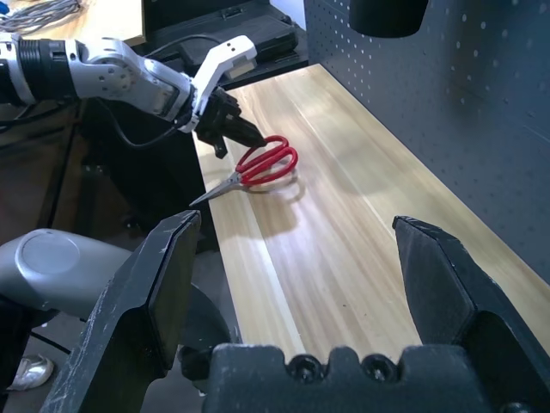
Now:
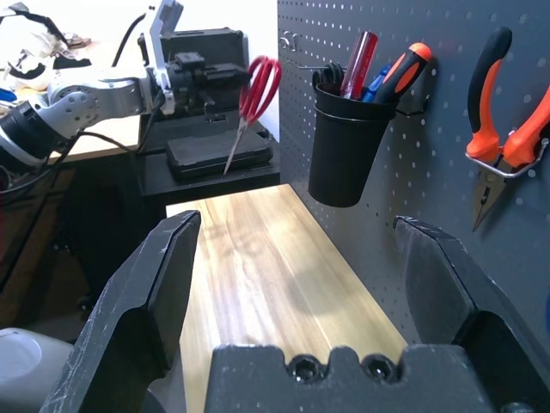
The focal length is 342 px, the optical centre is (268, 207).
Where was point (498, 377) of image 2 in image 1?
on the gripper
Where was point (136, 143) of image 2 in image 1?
[142, 35]
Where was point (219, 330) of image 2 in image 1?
[258, 219]
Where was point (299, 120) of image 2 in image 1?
out of view
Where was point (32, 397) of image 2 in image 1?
[77, 293]
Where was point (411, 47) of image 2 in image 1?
out of view
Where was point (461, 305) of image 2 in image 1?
on the gripper
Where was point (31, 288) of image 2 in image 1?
[78, 214]
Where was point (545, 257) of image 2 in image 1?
out of view
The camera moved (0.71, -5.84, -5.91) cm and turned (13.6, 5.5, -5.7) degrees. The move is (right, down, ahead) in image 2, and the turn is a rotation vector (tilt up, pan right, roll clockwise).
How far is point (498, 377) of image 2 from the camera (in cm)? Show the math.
Same point in image 1: it moves with the camera, so can't triangulate
Estimated depth ≈ 7.4 cm
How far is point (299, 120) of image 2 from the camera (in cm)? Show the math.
Same point in image 1: out of view, so can't triangulate
Estimated depth ≈ 68.0 cm
